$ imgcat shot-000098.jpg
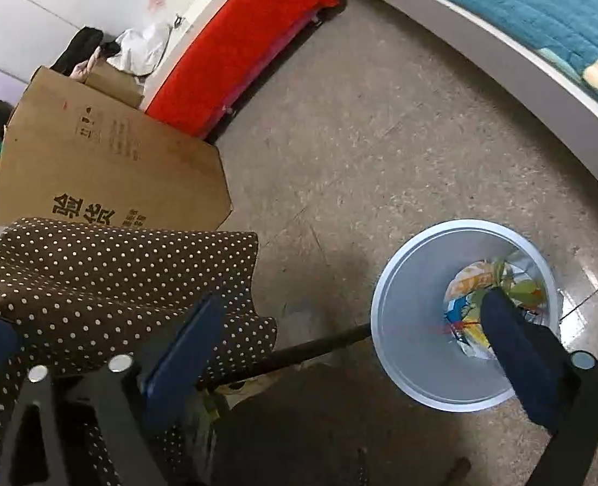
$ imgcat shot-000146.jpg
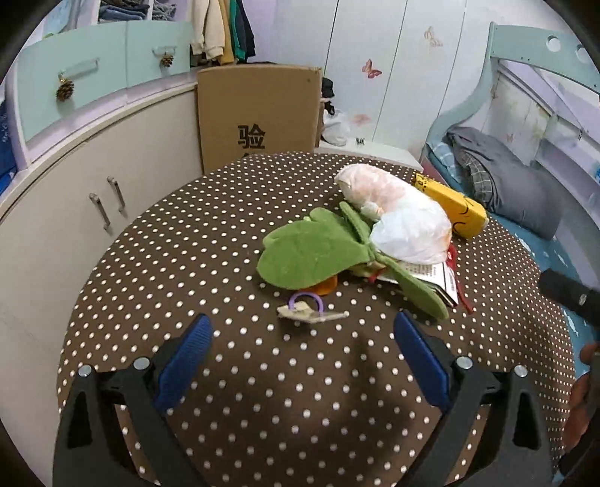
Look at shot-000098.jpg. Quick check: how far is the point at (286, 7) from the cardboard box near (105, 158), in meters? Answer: Close to 0.770 m.
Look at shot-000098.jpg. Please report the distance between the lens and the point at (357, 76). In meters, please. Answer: Looks like 0.903 m.
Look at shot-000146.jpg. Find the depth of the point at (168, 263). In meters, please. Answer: Roughly 0.164 m.
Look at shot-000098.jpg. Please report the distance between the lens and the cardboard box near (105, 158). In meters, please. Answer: 0.839 m.
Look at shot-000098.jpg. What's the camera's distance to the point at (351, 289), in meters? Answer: The point at (351, 289) sits about 0.799 m away.
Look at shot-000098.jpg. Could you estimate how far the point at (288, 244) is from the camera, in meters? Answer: Approximately 0.966 m.
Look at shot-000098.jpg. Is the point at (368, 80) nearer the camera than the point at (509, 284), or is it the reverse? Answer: It looks like the point at (509, 284) is nearer.
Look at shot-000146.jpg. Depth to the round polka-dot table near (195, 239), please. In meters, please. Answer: Approximately 0.185 m.
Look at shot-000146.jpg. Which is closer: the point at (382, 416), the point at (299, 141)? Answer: The point at (382, 416) is in front.
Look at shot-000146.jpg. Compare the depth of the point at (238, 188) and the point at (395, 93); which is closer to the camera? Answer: That's the point at (238, 188).
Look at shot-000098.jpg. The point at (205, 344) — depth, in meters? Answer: 0.107 m, roughly.
